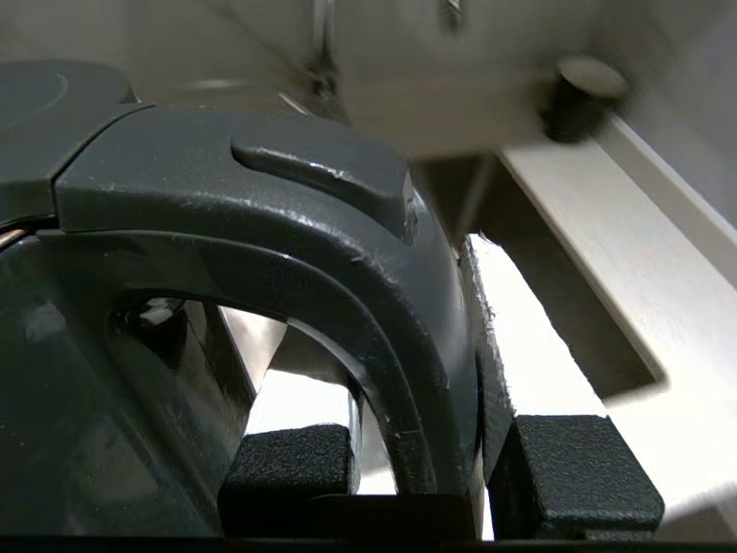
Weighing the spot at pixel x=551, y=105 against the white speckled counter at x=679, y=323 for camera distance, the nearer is the white speckled counter at x=679, y=323.
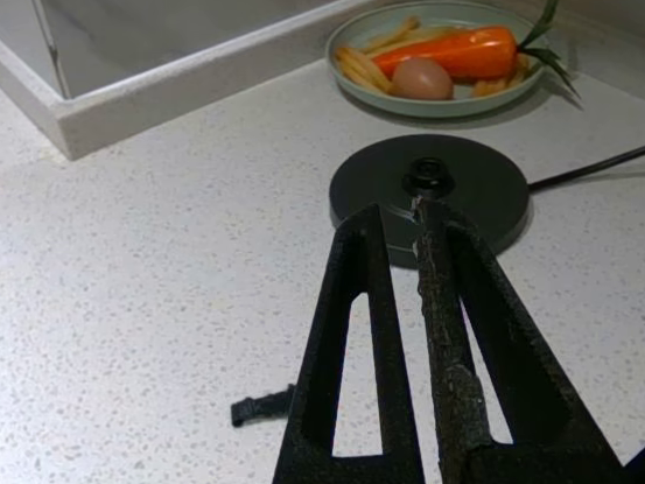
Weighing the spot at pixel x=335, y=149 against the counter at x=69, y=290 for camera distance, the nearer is the counter at x=69, y=290.
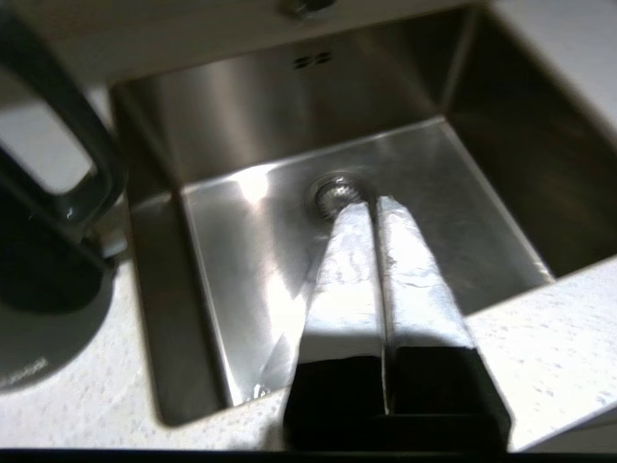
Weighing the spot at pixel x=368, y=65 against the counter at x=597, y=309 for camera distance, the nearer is the counter at x=597, y=309.
